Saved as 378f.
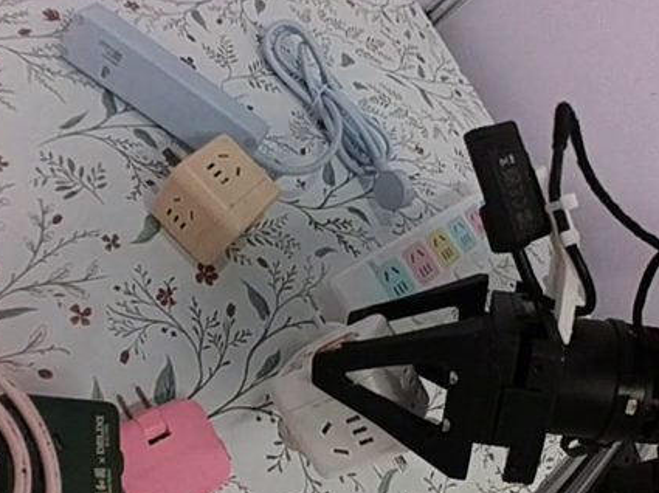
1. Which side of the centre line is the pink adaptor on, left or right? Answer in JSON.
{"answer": "left"}
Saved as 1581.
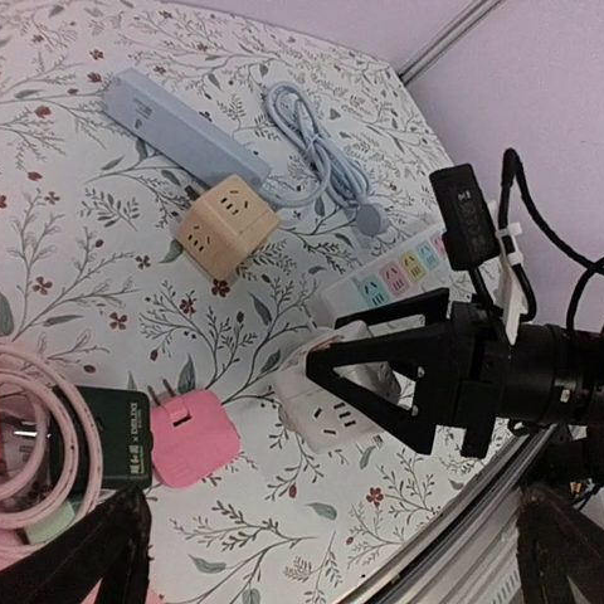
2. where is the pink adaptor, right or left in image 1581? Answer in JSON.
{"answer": "left"}
